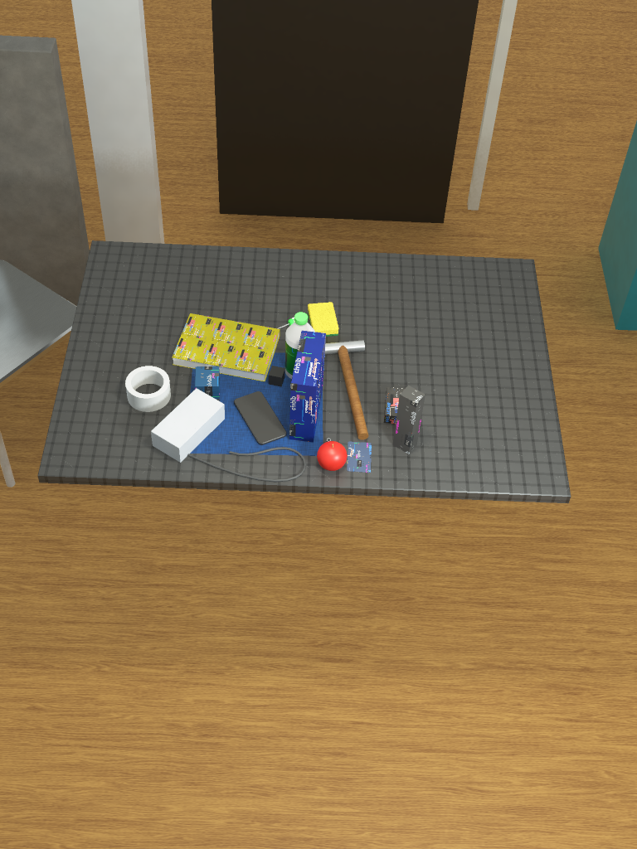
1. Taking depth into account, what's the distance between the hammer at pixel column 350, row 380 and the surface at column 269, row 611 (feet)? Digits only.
3.1
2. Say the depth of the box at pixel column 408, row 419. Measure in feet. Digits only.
8.0
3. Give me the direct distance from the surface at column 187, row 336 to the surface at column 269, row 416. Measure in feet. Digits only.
1.0
